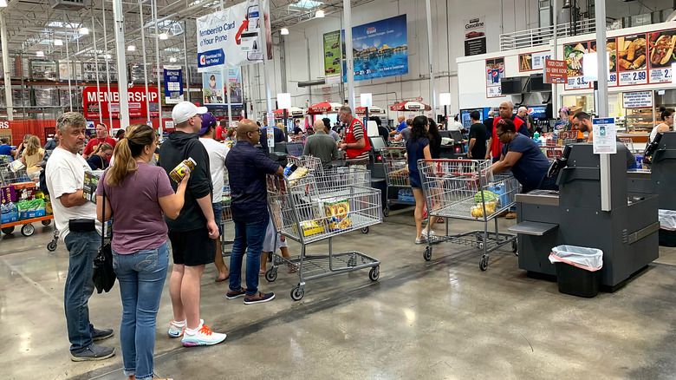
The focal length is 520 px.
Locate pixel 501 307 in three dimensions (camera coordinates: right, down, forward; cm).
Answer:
(140, 101, 450)

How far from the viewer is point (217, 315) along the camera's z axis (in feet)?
15.2

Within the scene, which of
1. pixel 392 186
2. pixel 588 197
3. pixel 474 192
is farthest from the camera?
pixel 392 186

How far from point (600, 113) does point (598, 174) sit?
543 mm

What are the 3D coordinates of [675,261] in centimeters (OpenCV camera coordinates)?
(367, 78, 570)

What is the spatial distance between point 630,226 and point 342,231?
269 cm

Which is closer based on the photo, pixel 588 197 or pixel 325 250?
pixel 588 197

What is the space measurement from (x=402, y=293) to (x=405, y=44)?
22.4 m

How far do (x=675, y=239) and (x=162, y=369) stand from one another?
5.97 m

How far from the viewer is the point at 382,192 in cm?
916

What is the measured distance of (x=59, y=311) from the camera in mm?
4957

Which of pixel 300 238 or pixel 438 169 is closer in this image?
pixel 300 238

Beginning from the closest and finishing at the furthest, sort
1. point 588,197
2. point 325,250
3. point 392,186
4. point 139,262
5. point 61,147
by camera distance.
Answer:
point 139,262 < point 61,147 < point 588,197 < point 325,250 < point 392,186

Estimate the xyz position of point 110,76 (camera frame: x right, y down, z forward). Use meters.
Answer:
(-13.37, -6.65, 30.80)

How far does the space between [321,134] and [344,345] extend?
438 centimetres

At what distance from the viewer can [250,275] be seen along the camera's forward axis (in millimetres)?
4832

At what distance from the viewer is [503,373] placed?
3.30m

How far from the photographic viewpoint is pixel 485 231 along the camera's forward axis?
566cm

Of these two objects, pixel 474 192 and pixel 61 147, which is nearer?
pixel 61 147

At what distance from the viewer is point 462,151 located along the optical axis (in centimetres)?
1060

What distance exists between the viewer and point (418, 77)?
26.5 meters

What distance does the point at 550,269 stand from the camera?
5.09m

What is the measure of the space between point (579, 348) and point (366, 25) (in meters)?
25.7
